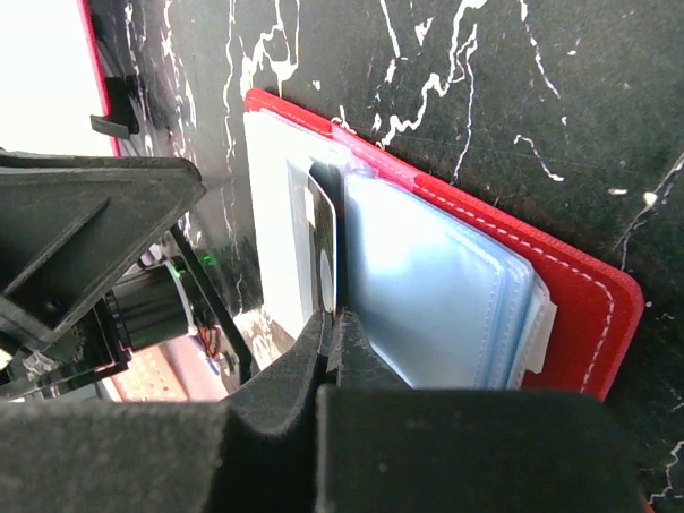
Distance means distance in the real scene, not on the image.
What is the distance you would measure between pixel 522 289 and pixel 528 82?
3.9 centimetres

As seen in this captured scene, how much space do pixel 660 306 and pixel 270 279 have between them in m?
0.159

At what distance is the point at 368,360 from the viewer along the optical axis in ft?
0.324

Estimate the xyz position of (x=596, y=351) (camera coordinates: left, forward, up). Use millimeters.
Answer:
(-47, 89, -18)

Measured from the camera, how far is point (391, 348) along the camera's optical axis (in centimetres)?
14.1

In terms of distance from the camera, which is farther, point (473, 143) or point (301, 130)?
point (301, 130)

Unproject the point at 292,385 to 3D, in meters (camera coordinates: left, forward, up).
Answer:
(0.008, 0.085, -0.022)

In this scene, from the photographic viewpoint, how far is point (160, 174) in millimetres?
197

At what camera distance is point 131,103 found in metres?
0.413

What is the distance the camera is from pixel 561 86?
0.278ft

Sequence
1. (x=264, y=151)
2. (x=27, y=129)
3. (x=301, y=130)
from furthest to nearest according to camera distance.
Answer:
(x=27, y=129) → (x=264, y=151) → (x=301, y=130)

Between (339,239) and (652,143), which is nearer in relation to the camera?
(652,143)

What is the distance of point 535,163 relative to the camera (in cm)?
9.4

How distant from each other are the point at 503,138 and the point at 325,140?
0.064 m

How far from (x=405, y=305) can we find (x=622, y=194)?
0.062 meters

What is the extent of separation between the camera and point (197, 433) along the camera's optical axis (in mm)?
33

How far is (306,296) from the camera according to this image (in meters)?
0.185

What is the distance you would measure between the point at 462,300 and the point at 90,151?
405mm

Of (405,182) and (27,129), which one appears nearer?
(405,182)

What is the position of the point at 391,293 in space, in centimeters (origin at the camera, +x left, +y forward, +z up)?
(-1.4, 13.4, -1.0)

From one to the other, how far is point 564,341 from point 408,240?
44 millimetres

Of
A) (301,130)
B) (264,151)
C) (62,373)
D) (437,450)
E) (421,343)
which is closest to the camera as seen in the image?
(437,450)

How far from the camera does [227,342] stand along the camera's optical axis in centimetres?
36.0
